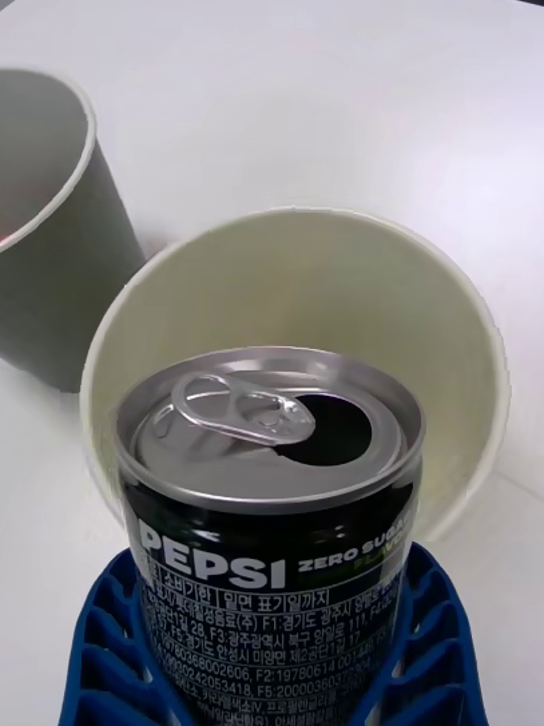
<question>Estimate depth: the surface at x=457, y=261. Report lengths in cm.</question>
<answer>53.9cm</answer>
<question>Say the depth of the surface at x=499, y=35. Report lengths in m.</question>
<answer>0.683m</answer>
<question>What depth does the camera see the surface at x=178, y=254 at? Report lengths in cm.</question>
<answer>30.1cm</answer>
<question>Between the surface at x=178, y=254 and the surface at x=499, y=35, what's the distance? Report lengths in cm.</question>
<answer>63.1cm</answer>
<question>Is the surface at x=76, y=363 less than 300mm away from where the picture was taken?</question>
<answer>no</answer>
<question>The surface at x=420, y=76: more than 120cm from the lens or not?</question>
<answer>no</answer>
